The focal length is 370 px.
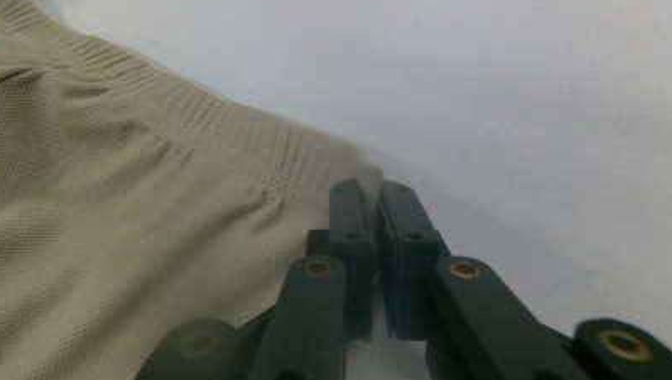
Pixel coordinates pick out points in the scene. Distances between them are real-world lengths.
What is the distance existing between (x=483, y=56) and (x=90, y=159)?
5.97 inches

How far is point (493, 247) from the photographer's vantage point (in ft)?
0.349

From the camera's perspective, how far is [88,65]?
0.529 feet

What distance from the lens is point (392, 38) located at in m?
0.153

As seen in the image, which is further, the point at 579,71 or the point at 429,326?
the point at 579,71

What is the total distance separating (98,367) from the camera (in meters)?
0.092

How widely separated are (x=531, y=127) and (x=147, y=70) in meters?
0.152

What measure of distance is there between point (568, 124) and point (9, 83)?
0.211 meters

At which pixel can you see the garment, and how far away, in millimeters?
[105, 196], 120 millimeters

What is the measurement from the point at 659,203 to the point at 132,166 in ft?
0.543

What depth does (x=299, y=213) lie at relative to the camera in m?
0.106

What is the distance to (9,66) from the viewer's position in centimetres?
15.2

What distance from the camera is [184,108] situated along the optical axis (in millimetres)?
138

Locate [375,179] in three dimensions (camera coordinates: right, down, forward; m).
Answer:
(0.012, -0.003, 0.109)

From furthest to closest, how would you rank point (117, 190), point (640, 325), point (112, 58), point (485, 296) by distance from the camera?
point (112, 58) → point (117, 190) → point (640, 325) → point (485, 296)

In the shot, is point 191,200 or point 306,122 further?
point 306,122

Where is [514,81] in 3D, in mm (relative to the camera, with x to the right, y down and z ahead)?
(65, -40, 134)

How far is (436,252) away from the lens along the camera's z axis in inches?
2.95
